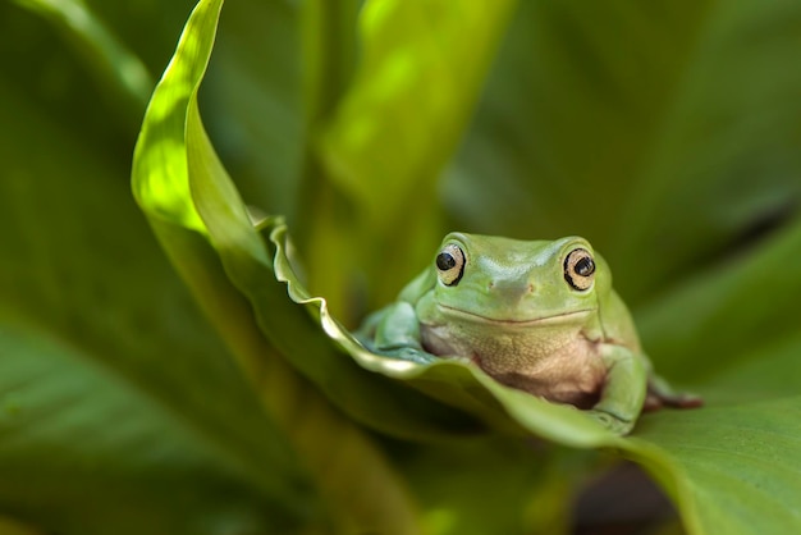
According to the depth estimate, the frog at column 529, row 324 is 0.234 metres from the camera.
